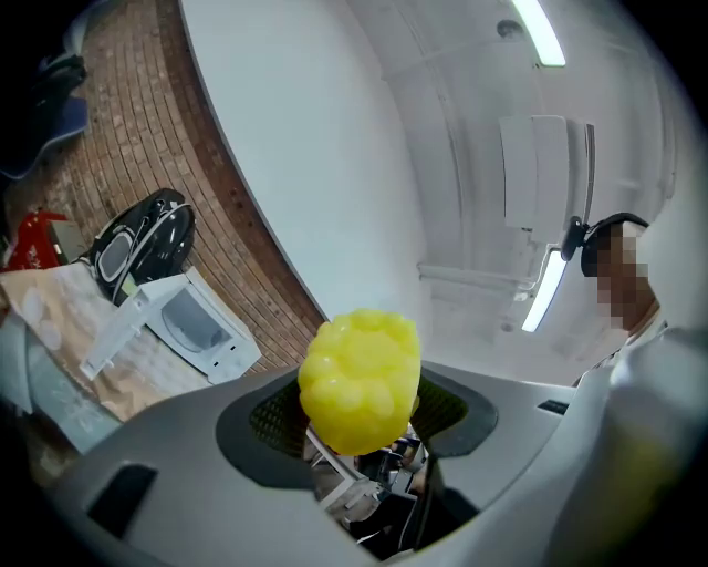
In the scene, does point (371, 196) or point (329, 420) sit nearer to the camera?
point (329, 420)

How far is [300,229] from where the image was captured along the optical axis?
87.9cm

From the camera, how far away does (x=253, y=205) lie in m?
0.78

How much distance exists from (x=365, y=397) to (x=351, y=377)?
0.041 ft

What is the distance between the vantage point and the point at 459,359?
300.6 cm

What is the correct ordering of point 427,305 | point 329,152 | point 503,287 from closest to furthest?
point 329,152
point 503,287
point 427,305

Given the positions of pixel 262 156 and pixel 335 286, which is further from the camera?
pixel 335 286

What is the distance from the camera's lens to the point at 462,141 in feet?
3.83

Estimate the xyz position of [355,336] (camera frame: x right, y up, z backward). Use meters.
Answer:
(0.000, -0.032, -0.095)

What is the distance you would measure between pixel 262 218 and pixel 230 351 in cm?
64.4

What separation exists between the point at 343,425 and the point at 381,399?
0.02 metres

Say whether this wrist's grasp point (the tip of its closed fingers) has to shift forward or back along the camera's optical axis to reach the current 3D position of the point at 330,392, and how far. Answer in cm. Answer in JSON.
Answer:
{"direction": "back", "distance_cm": 3.7}

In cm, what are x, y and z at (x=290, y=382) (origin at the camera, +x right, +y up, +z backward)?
(-3.7, -5.6, -8.2)

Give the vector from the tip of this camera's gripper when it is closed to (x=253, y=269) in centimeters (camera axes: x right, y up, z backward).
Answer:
(-58.5, 12.4, -74.7)

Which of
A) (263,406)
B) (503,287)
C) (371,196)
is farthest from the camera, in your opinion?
(503,287)

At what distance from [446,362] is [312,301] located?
3363mm

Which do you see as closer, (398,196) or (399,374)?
(399,374)

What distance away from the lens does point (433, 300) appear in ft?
9.02

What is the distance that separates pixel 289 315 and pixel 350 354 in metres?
1.10

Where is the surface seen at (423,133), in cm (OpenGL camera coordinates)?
(66.7, 148.4, -127.4)

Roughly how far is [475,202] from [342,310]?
1.79 m

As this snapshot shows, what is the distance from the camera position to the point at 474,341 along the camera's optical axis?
106.74 inches

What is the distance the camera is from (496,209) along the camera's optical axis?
1397 mm

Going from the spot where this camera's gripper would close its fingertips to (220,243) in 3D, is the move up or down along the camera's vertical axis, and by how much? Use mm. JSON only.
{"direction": "up", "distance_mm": 252}

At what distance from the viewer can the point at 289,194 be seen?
2.575 feet

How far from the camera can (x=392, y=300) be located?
5.693 feet

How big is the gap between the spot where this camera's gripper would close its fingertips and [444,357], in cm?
389.5
